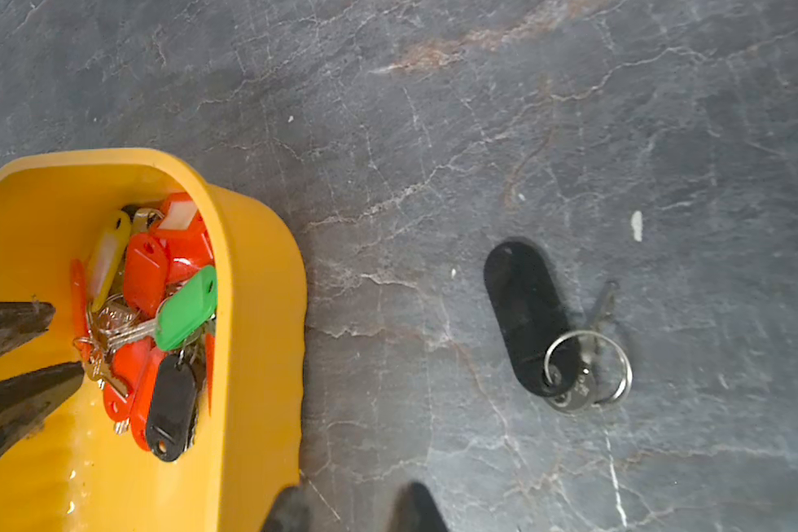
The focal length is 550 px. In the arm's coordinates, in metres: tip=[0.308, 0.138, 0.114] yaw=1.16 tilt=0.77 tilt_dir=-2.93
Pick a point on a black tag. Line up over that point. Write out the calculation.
Black tag: pixel (530, 326)
Where the gripper would land: (510, 387)
Error right in the image ≈ 0.009 m
Error up in the image ≈ 0.020 m
Image right, in the arm's axes = (cos(yaw), sin(yaw)) = (cos(1.16), sin(1.16)) = (0.399, 0.917)
Image up, in the arm's axes = (-sin(yaw), cos(yaw)) = (-0.917, 0.399)
Move = error right × image right + error up × image up = 0.009 × (0.399, 0.917) + 0.020 × (-0.917, 0.399) = (-0.015, 0.016) m
Goal = tip + move = (0.308, 0.138) + (-0.015, 0.016) = (0.293, 0.154) m
Distance to move = √((-0.015)² + 0.016²) = 0.022 m
Lined up before moving (within 0.02 m)? 0.022 ≥ 0.02, so no
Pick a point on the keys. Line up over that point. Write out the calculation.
Keys: pixel (163, 326)
Where the gripper would land: (510, 387)
Error right in the image ≈ -0.147 m
Error up in the image ≈ 0.012 m
Image right, in the arm's axes = (cos(yaw), sin(yaw)) = (cos(1.16), sin(1.16)) = (0.399, 0.917)
Image up, in the arm's axes = (-sin(yaw), cos(yaw)) = (-0.917, 0.399)
Move = error right × image right + error up × image up = -0.147 × (0.399, 0.917) + 0.012 × (-0.917, 0.399) = (-0.070, -0.130) m
Goal = tip + move = (0.308, 0.138) + (-0.070, -0.130) = (0.238, 0.008) m
Distance to move = √((-0.070)² + (-0.130)²) = 0.148 m
Lined up before moving (within 0.02 m)? 0.148 ≥ 0.02, so no
